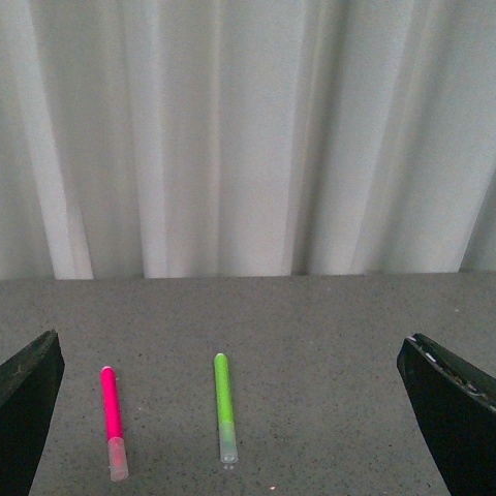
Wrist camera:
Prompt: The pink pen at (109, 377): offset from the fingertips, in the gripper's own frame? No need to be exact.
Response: In gripper coordinates, the offset from the fingertips to the pink pen at (109, 377) is 4 in to the left, 11 in down and 10 in forward.

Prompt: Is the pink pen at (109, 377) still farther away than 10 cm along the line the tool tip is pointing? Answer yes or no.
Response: Yes

